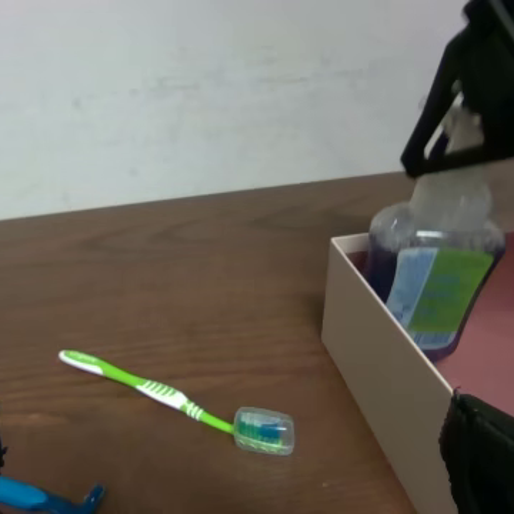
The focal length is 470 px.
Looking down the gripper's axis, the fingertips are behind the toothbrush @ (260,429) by 13.3 cm.
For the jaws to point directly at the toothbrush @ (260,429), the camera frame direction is down.
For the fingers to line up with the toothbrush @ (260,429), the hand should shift 3.0 cm to the right.
